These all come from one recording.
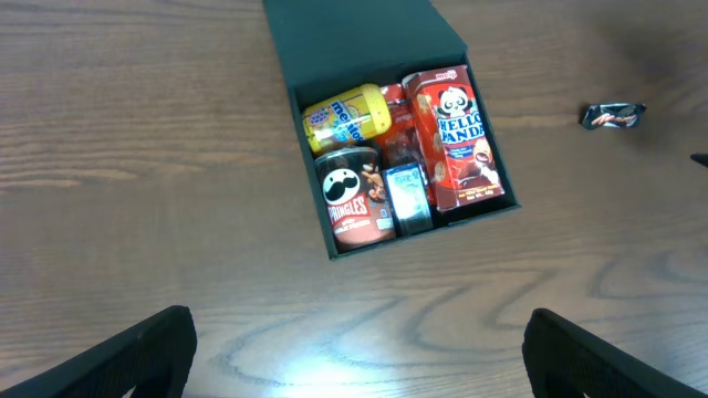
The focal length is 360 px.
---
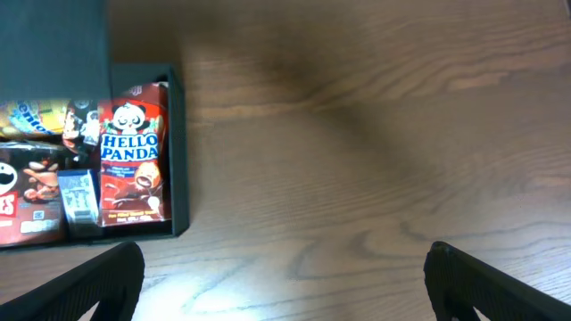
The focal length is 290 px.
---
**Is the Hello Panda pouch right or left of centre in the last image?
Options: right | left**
left

